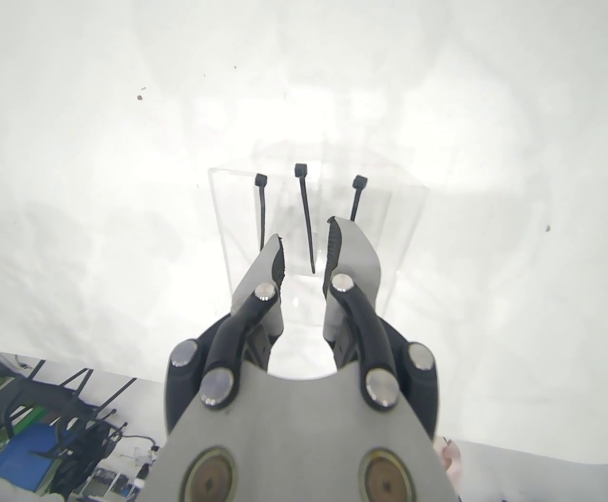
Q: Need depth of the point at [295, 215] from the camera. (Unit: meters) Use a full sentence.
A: The camera's distance to the point at [295, 215] comes out to 0.142 m.
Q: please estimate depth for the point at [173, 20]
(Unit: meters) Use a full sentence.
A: The point at [173, 20] has a depth from the camera of 0.098 m.
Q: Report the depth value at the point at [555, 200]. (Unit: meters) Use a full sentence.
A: The camera's distance to the point at [555, 200] comes out to 0.114 m.
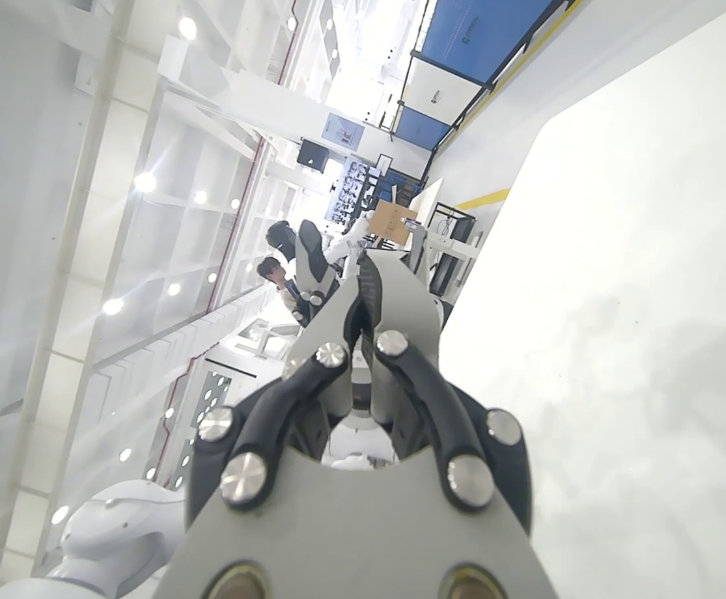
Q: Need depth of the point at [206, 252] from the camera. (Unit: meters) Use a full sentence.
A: The camera's distance to the point at [206, 252] comes out to 4.976 m.
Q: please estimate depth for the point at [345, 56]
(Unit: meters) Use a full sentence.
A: The point at [345, 56] has a depth from the camera of 5.181 m.
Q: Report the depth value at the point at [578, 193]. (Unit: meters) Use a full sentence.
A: The camera's distance to the point at [578, 193] comes out to 0.376 m.
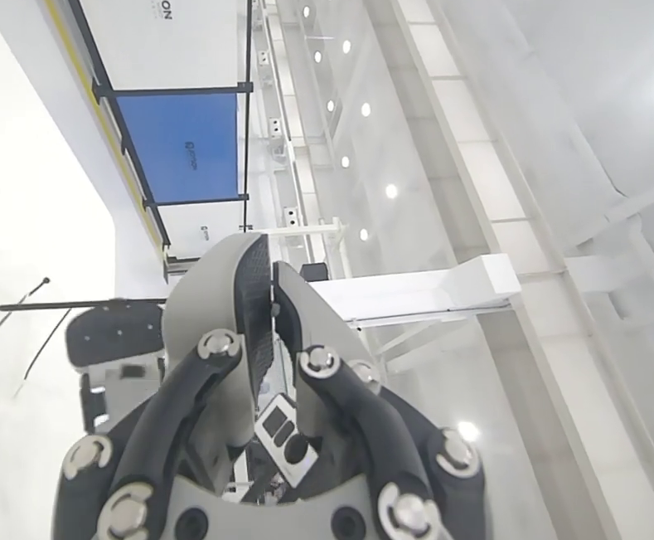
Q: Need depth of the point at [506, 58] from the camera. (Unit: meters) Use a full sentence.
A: The camera's distance to the point at [506, 58] comes out to 3.068 m.
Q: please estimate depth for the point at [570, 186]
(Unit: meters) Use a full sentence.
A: The point at [570, 186] has a depth from the camera of 2.754 m.
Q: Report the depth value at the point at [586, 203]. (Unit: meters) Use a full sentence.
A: The camera's distance to the point at [586, 203] comes out to 2.678 m.
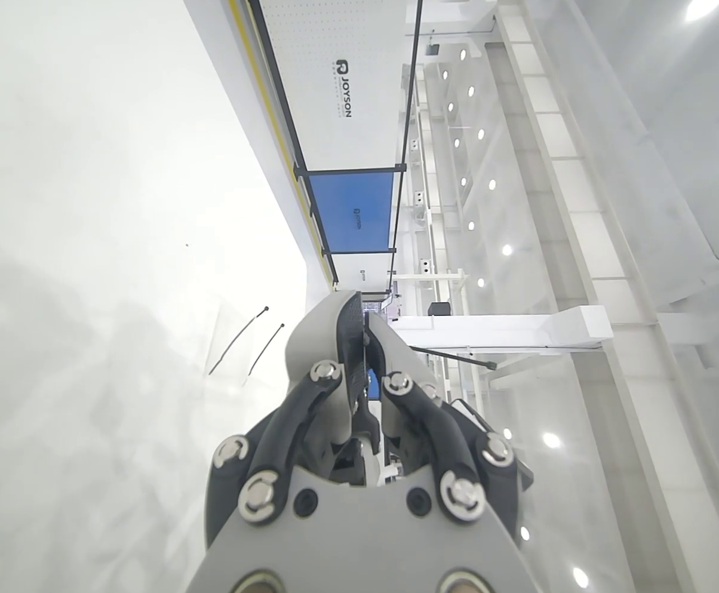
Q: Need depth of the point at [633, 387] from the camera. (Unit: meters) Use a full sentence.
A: The camera's distance to the point at [633, 387] comes out to 1.952 m.
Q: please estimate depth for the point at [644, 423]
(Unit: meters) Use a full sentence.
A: The point at [644, 423] has a depth from the camera of 1.838 m.
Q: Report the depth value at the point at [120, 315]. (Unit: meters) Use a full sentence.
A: The camera's distance to the point at [120, 315] comes out to 0.193 m.
